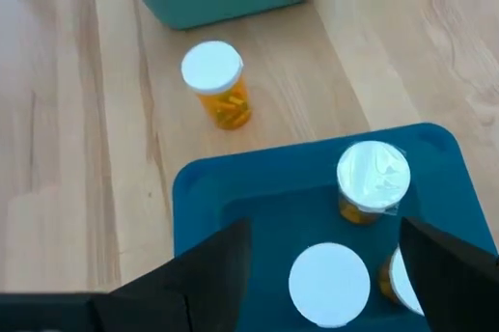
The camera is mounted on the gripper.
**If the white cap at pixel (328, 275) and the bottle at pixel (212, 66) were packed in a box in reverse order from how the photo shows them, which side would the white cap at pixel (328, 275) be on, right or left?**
Left.

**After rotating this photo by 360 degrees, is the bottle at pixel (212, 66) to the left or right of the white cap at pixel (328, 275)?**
Left.

